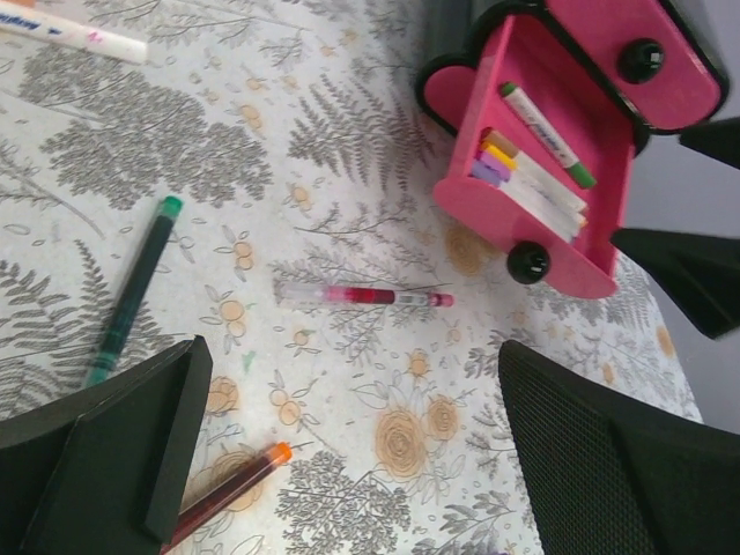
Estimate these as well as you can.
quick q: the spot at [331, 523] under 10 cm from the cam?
no
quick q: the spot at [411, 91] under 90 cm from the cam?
yes
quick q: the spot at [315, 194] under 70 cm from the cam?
yes
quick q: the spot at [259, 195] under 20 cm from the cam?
no
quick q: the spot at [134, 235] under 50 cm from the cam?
yes
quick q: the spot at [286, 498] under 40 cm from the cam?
yes
